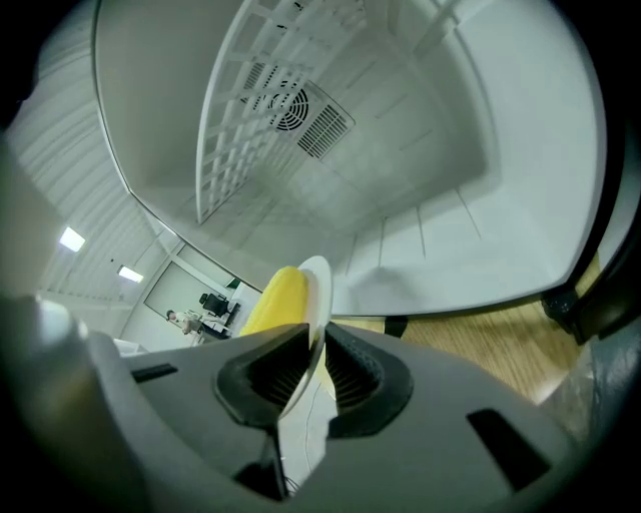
(1) how far away is the spot at (350, 306) from the camera in this shot
Give it in m. Leave out the unit.
Solution: 0.208
(2) Determine whether the spot at (197, 169) or the spot at (345, 221) is closer to the camera.
Solution: spot at (197, 169)
(3) Which one's nearer, the spot at (308, 227) or the spot at (262, 232)?
Solution: spot at (262, 232)
